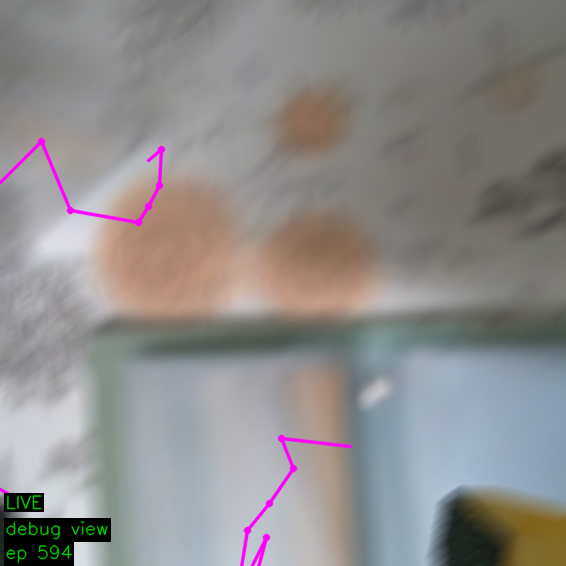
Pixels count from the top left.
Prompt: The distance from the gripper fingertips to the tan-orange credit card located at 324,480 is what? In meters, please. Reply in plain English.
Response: The tan-orange credit card located at 324,480 lies roughly 0.080 meters from the fingertips.

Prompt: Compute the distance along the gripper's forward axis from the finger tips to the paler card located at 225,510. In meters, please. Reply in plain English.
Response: The approach depth from the fingertips to the paler card located at 225,510 is about 0.063 meters.

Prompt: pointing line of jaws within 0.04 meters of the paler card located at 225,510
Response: No

